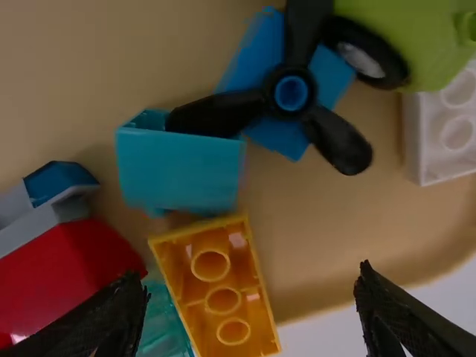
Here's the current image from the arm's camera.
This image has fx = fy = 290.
Ignoring sideways offset, the orange rectangular block near [223, 300] is ahead of the fingertips along the tool axis by 0.007 m.
In the eye-in-hand camera, the up/down gap between the gripper's aim and the orange rectangular block near [223, 300] is 0.014 m down.
To line the gripper up with the orange rectangular block near [223, 300], it needs to move 0.008 m left.
